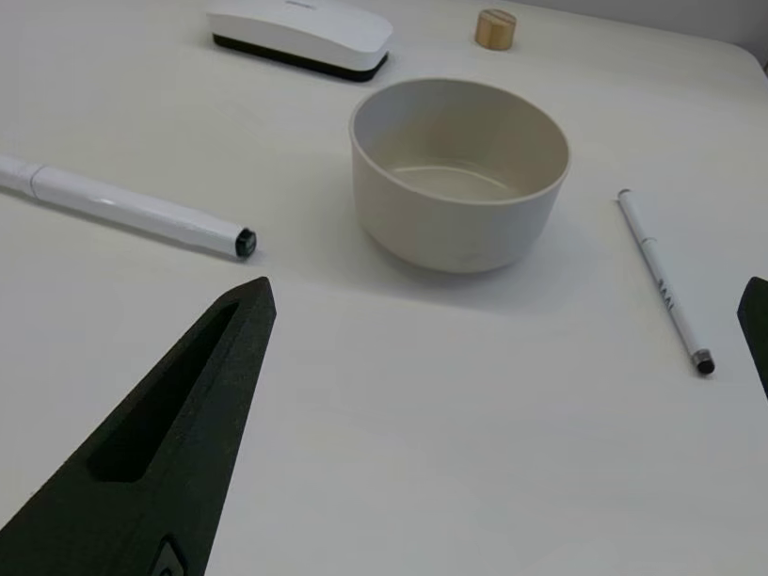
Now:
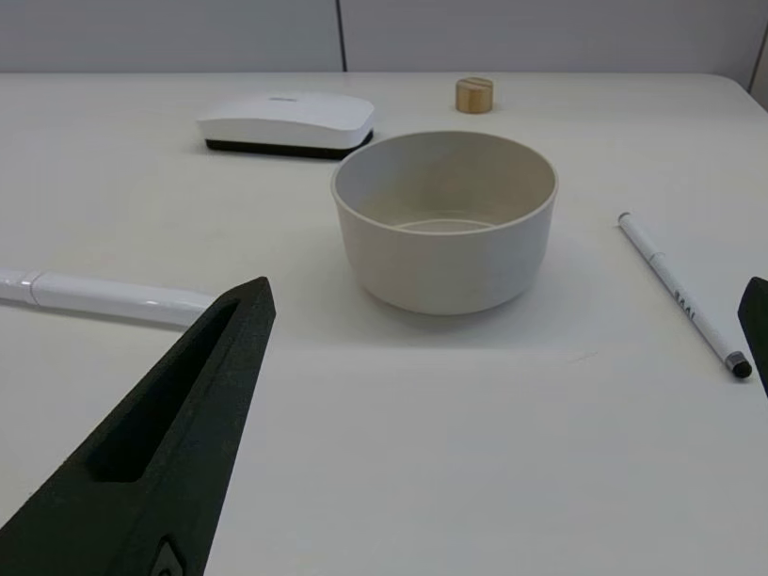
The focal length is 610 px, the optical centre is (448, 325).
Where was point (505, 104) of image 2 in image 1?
[524, 42]
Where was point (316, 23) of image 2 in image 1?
out of view
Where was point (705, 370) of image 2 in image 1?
[673, 362]
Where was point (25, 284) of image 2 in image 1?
[25, 176]
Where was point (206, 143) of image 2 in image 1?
[213, 38]
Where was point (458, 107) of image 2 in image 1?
[478, 40]
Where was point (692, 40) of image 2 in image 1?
[722, 5]
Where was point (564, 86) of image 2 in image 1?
[586, 32]
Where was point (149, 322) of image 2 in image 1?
[148, 233]
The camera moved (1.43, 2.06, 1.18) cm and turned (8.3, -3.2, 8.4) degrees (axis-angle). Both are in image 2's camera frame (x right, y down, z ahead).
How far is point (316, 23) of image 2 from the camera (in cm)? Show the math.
In image 1: out of view, so can't triangulate
Depth by eye ≈ 56.6 cm
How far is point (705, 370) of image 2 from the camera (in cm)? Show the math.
In image 1: (673, 362)
Lens distortion: small
Without the rotation = (673, 362) rotated by (-8.3, 3.2, -8.4) degrees = (726, 416)
Disparity in y = 416 - 370 = 46 px
Pixels from centre = 416 - 325 = 91 px
Depth = (focal length * move down - pixels from centre * move ahead) / disparity = (610 * 2.06 - 91 * 1.18) / 46 = (1256.6 - 107.38) / 46 = 1149.22 / 46 = 25.0 cm
